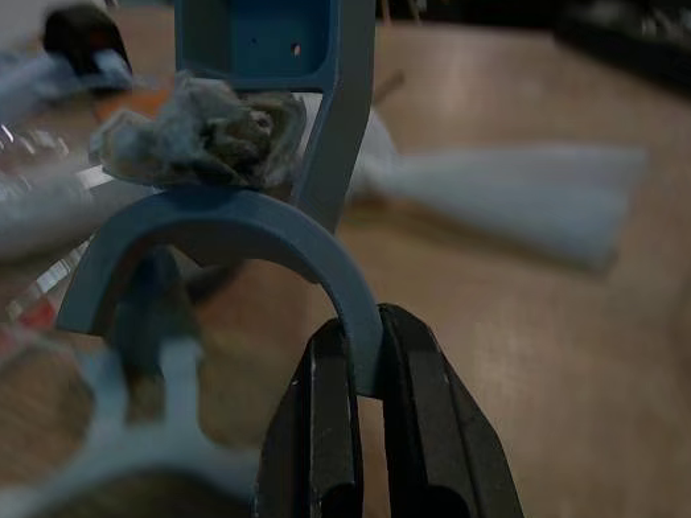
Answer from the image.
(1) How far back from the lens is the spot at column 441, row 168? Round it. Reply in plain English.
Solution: I'd estimate 21 centimetres.
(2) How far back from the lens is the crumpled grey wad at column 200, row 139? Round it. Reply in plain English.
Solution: I'd estimate 10 centimetres.
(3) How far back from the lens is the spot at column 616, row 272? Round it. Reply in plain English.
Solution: I'd estimate 19 centimetres.
